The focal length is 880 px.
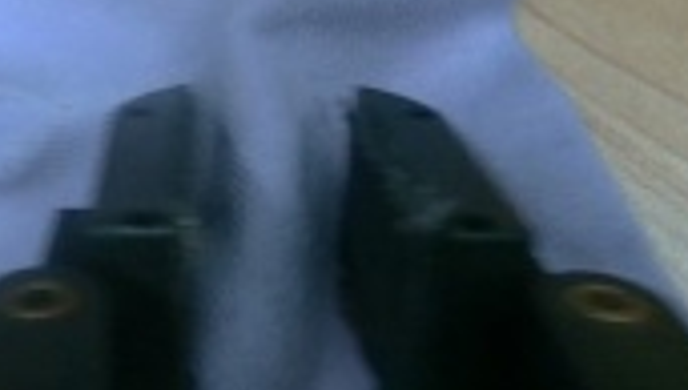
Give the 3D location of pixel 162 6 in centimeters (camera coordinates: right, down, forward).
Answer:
(-2.1, -2.2, 9.8)

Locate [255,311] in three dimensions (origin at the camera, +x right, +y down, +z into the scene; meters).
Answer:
(-0.009, 0.012, 0.092)

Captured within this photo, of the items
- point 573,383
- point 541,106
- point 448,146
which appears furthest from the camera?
point 541,106

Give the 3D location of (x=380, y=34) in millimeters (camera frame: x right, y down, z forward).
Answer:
(4, -19, 102)

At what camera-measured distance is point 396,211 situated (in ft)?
0.267

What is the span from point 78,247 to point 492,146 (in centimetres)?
5.0

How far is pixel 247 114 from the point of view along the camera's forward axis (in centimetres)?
9.5

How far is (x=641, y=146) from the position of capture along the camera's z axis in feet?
0.405

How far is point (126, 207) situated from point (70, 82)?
27mm

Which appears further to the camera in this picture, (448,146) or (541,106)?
(541,106)

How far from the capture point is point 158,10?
0.322 ft

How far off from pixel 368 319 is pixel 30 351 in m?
0.037

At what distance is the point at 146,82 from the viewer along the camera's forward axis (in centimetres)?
9.7

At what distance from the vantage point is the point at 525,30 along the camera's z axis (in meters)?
0.112

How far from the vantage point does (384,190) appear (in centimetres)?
8.4

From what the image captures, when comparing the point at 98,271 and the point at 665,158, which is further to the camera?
the point at 665,158

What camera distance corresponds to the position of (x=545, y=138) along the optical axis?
106 millimetres

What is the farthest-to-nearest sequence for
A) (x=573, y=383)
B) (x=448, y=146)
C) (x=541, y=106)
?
(x=541, y=106), (x=448, y=146), (x=573, y=383)

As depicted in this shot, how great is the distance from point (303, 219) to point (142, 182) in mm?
22

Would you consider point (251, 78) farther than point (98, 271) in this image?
Yes

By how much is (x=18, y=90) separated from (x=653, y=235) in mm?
81

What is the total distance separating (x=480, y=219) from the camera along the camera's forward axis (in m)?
0.078
